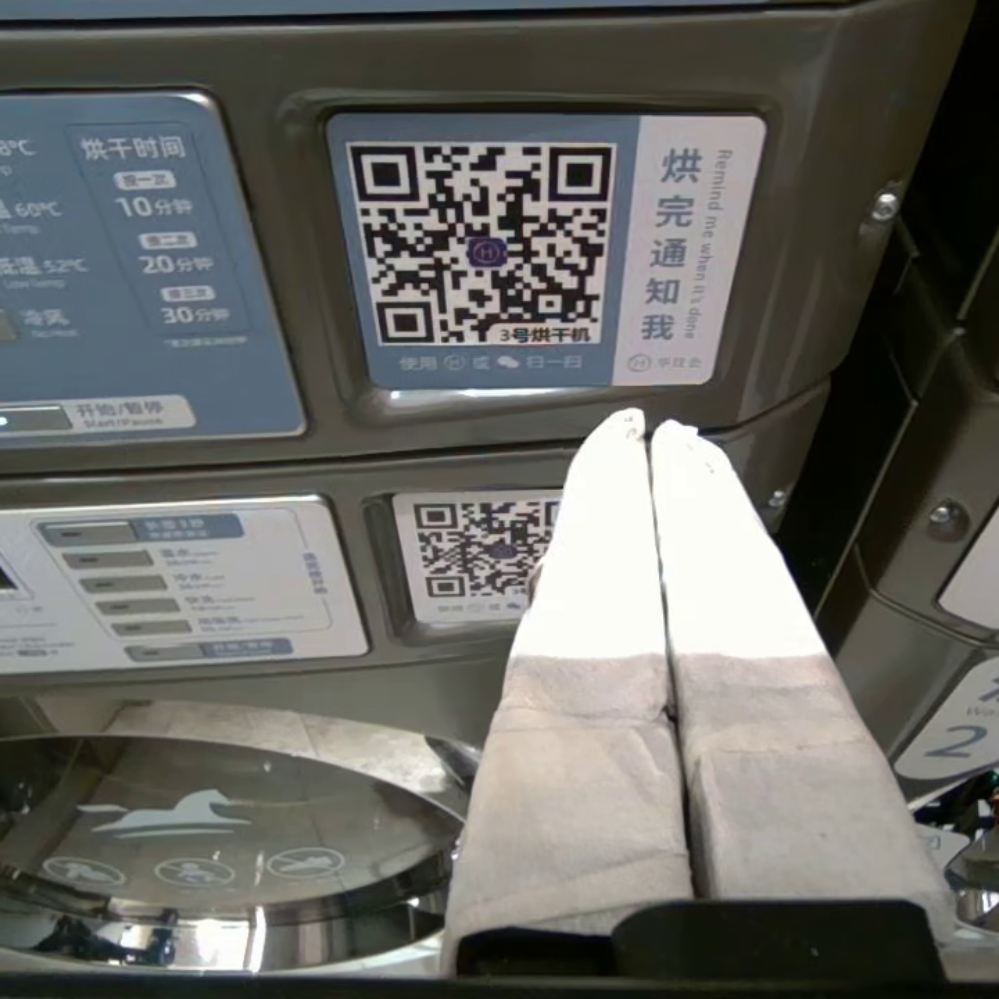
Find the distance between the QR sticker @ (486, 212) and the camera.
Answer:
Around 21.9 centimeters.
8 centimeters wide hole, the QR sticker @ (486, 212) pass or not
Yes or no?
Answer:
yes
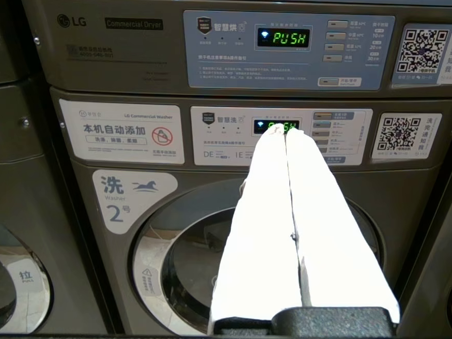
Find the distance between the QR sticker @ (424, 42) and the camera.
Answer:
Around 47.1 centimeters.
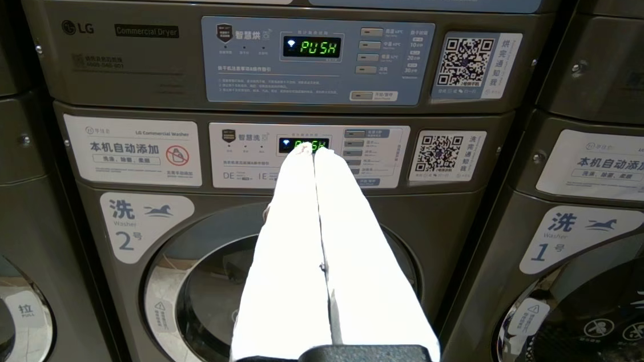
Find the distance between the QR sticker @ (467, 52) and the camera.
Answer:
Around 47.1 centimeters.
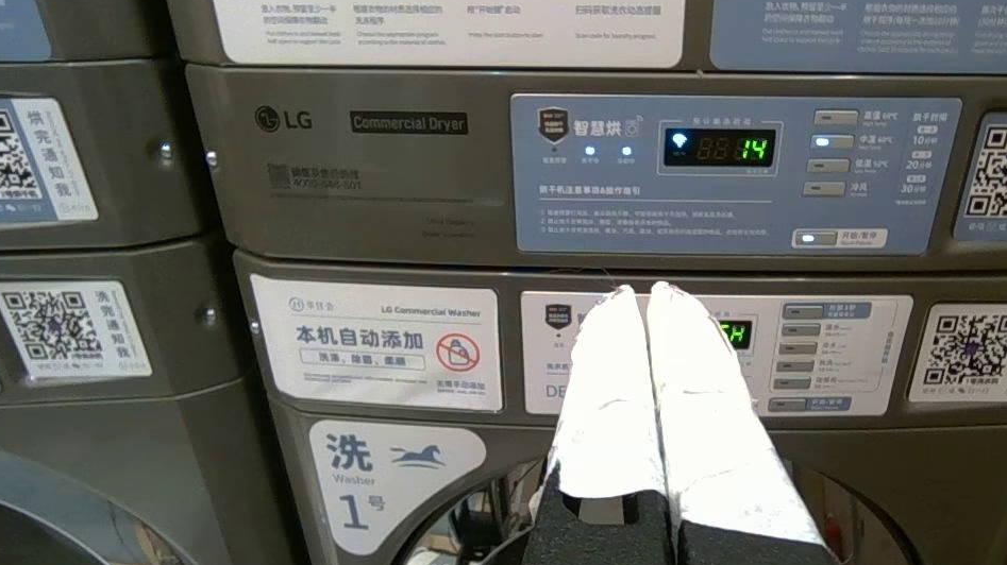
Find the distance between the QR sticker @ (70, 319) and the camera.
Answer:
Around 53.0 centimeters.
